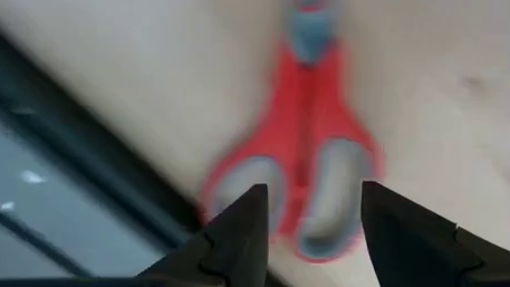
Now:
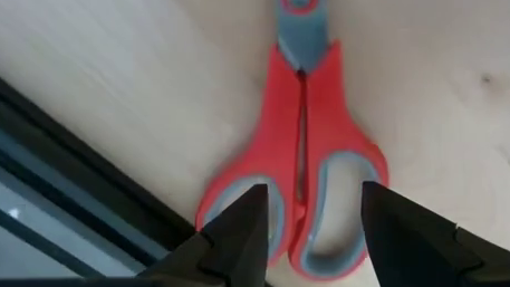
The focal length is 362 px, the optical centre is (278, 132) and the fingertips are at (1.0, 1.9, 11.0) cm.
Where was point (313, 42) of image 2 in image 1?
[320, 40]
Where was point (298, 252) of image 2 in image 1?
[296, 233]
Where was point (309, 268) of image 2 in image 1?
[305, 248]
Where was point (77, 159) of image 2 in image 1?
[94, 135]
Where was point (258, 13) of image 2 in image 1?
[270, 10]
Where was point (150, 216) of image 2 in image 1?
[158, 190]
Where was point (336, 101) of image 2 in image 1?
[337, 94]
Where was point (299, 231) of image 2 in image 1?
[298, 212]
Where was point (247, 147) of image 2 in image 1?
[252, 133]
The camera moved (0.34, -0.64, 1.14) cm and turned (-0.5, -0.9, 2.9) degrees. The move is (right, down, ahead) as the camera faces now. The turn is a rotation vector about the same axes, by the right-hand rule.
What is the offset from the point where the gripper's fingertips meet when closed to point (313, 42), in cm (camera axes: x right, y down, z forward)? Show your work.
In image 1: (320, 40)
Lens distortion: small
Without the rotation = (320, 40) rotated by (0.5, 0.9, -2.9) degrees = (321, 34)
Shift in x = 321 - 313 = 8 px, too small to triangulate
Estimated depth ≈ 11.3 cm
Right of the camera = (x - centre x) · depth / focal length = (313 - 278) · 11.3 / 362 = 1.1 cm
Down from the camera = (y - centre y) · depth / focal length = (42 - 132) · 11.3 / 362 = -2.8 cm
From the fingertips = (right, down, depth) - fingertips = (1.1, -2.8, 11.3) - (1.0, 1.9, 11.0) = (0.1, -4.7, 0.3) cm
Would closing now pinch that exact spot? no
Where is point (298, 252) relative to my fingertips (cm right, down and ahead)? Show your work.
In image 1: (296, 233)
Lens distortion: small
Without the rotation = (296, 233) rotated by (0.5, 0.9, -2.9) degrees = (307, 229)
Shift in y = 229 - 252 = -23 px
Pixels from centre = 229 - 132 = 97 px
Depth = (focal length · move down - pixels from centre · move ahead) / shift = (362 · (-0.64) - 97 · 1.14) / (-23) = (-231.68 - 110.58) / (-23) = -342.26 / (-23) = 14.9 cm
Right of the camera = (x - centre x) · depth / focal length = (298 - 278) · 14.9 / 362 = 0.8 cm
Down from the camera = (y - centre y) · depth / focal length = (252 - 132) · 14.9 / 362 = 4.9 cm
From the fingertips = (right, down, depth) - fingertips = (0.8, 4.9, 14.9) - (1.0, 1.9, 11.0) = (-0.2, 3.0, 3.9) cm
Would closing now pinch that exact spot? no
